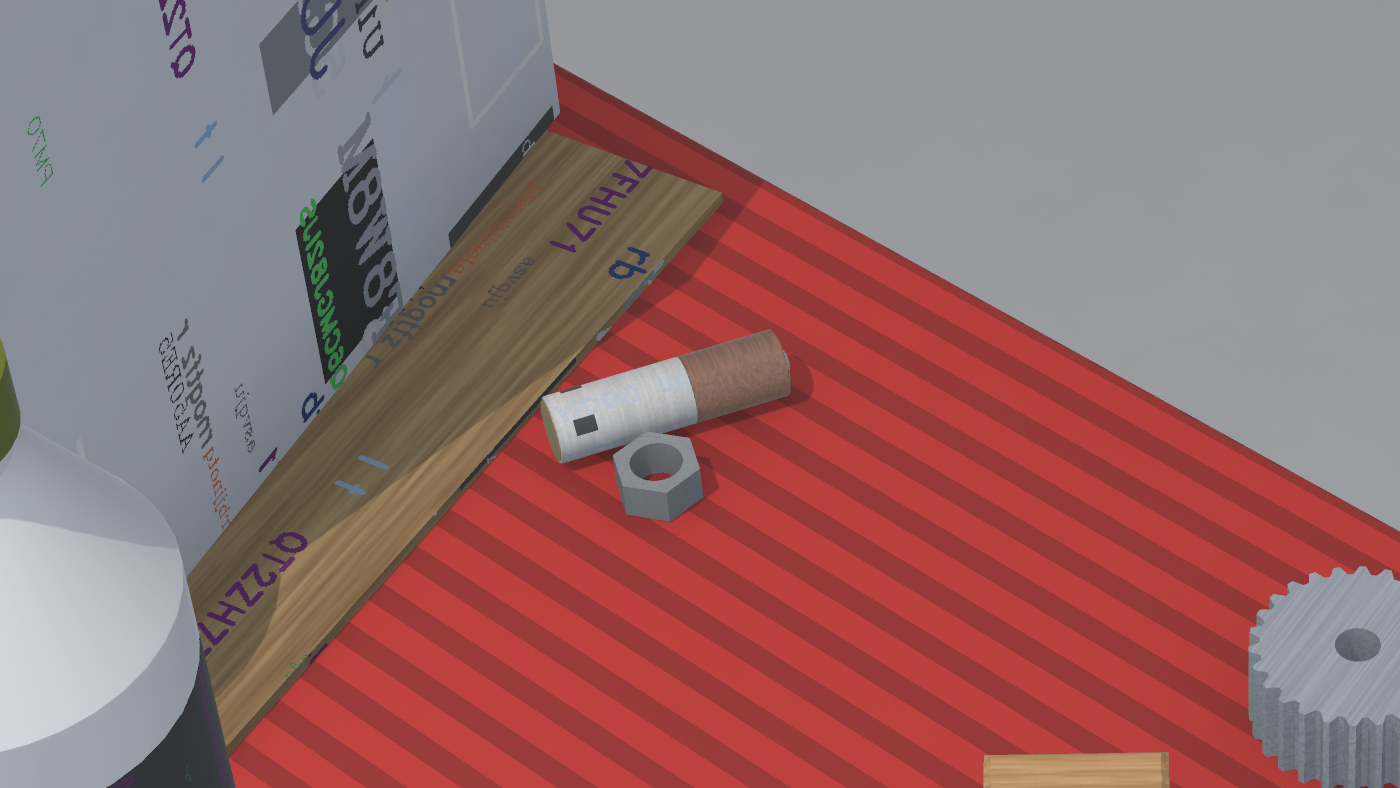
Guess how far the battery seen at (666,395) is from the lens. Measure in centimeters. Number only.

94.7

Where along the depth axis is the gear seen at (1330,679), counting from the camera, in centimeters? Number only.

86.7

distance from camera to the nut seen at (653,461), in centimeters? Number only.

94.6

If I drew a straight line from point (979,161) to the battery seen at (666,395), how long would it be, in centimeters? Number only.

122.4

